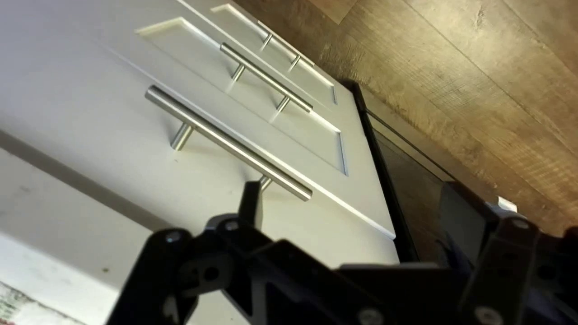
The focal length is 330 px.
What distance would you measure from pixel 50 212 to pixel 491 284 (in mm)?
171

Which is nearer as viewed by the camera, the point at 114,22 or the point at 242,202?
the point at 242,202

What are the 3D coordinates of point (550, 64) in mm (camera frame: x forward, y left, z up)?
(1041, -814, 309)

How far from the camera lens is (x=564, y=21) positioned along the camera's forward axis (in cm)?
97.6

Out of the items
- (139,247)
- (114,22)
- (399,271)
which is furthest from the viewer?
(114,22)

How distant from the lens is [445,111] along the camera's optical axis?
1152mm

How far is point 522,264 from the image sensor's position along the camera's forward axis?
9.0 cm

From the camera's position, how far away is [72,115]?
8.91 inches

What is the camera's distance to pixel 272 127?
434 mm

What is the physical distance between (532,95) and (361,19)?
2.039ft

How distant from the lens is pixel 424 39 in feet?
3.421

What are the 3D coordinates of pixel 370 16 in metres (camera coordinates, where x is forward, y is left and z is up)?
(1.026, -0.245, 0.453)

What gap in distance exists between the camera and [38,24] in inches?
11.24

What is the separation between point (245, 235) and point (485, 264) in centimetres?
7.1

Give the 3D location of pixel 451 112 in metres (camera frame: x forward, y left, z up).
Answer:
(1.150, -0.556, 0.177)

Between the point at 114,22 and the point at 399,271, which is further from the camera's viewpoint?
the point at 114,22

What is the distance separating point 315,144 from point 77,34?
31.4cm

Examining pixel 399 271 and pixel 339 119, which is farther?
pixel 339 119

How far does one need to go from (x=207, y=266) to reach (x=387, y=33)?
1.086 m

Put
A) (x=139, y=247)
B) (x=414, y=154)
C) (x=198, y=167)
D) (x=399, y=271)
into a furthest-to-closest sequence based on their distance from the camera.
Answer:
(x=414, y=154) > (x=198, y=167) > (x=139, y=247) > (x=399, y=271)

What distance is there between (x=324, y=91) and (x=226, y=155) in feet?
1.818

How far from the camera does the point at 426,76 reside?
3.603 feet

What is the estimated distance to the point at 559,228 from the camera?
1329 millimetres
